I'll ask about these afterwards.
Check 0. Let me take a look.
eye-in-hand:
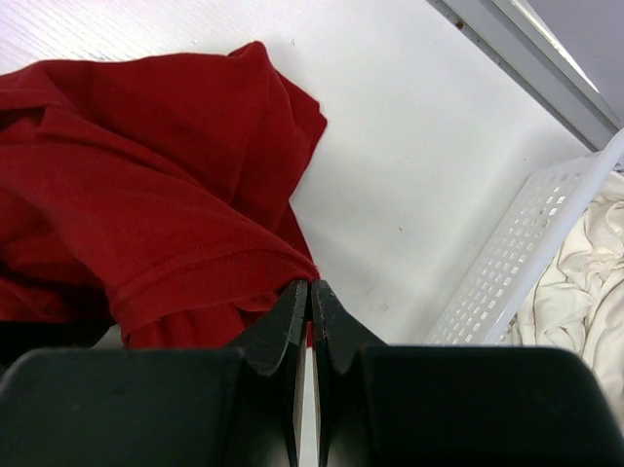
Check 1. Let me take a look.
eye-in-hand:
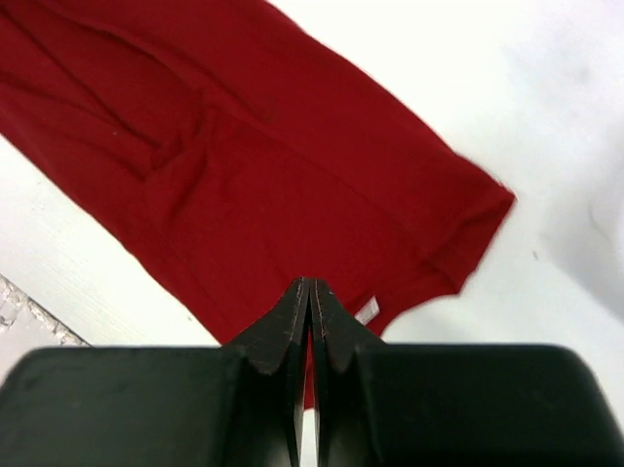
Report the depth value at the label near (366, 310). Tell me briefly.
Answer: Somewhere near 32.9 cm.
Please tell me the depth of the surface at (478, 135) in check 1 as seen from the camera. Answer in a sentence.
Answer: The surface at (478, 135) in check 1 sits about 30.4 cm away.
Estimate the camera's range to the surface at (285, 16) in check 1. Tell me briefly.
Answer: Somewhere near 30.3 cm.
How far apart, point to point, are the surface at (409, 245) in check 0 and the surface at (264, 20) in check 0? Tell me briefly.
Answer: Looks like 22.5 cm.
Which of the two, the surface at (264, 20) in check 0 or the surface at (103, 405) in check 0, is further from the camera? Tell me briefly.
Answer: The surface at (264, 20) in check 0.
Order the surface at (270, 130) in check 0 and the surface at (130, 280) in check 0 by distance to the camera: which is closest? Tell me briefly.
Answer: The surface at (130, 280) in check 0.
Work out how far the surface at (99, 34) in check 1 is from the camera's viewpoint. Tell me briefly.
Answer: Around 32.5 cm.
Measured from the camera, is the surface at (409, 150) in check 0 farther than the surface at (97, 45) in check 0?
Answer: Yes.
